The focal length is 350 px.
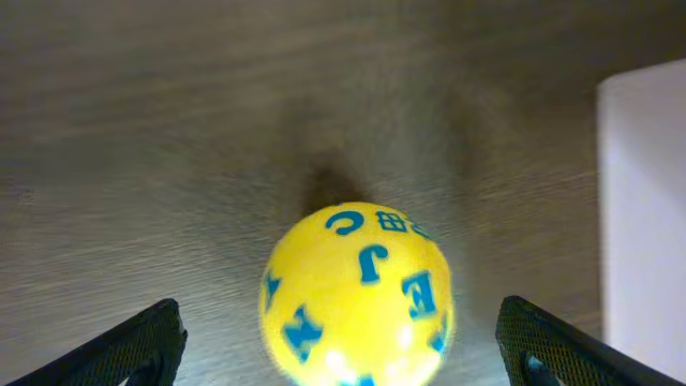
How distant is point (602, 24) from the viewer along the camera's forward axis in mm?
144

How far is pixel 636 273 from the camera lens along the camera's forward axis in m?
0.14

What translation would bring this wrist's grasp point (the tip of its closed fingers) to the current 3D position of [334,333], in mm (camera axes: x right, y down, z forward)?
(-1, 3, -5)

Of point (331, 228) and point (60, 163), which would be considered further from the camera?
point (60, 163)

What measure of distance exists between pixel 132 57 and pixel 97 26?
17 millimetres

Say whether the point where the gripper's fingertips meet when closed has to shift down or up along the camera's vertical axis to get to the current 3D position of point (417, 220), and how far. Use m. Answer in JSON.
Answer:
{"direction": "up", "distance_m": 0.022}

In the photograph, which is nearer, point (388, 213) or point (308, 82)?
point (388, 213)

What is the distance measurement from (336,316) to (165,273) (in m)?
0.10

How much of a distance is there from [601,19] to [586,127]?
44 mm

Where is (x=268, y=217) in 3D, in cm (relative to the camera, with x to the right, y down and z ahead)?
(-3.2, 1.0, 14.9)

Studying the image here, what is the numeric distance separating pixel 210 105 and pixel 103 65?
4.4 centimetres

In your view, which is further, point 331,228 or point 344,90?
point 344,90

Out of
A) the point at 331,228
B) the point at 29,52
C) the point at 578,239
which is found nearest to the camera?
the point at 331,228

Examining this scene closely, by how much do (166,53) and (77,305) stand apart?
0.12 m

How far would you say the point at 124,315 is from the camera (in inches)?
6.00

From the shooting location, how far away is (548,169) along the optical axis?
0.15 m

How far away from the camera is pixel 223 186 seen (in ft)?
0.48

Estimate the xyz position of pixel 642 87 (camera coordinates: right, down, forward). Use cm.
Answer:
(11.3, -4.0, 13.0)

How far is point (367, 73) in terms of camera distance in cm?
14.3

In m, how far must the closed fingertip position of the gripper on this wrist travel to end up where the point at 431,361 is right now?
0.03

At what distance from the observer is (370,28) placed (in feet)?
0.46

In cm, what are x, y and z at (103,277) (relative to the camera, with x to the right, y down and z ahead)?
(-10.4, 3.6, 14.9)

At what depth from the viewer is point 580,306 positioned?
0.16 metres

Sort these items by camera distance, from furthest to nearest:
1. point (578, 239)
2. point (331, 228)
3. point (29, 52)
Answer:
1. point (578, 239)
2. point (29, 52)
3. point (331, 228)

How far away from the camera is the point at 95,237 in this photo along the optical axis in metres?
0.15

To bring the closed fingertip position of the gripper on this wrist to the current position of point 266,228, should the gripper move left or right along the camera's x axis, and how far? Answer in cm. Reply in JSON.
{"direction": "left", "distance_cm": 3.2}

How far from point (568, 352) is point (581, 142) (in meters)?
0.12
